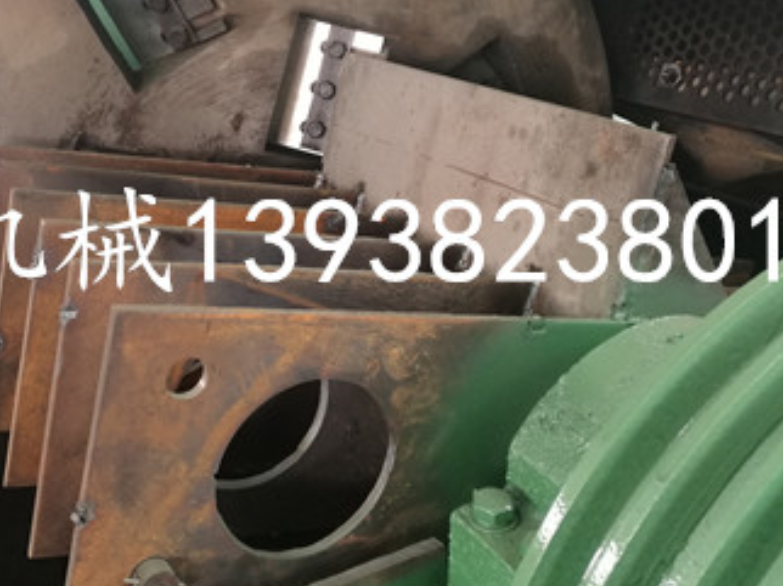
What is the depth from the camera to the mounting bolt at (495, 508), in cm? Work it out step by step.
Opposite edges: (469, 508), (520, 508)
Physical size across the line of sight ≈ 3.1 cm
Apparent size = 520 - 469 = 51 px
Focal length ≈ 950 px
Distance = focal length * physical size / apparent size = 950 * 3.1 / 51 = 57.7 cm
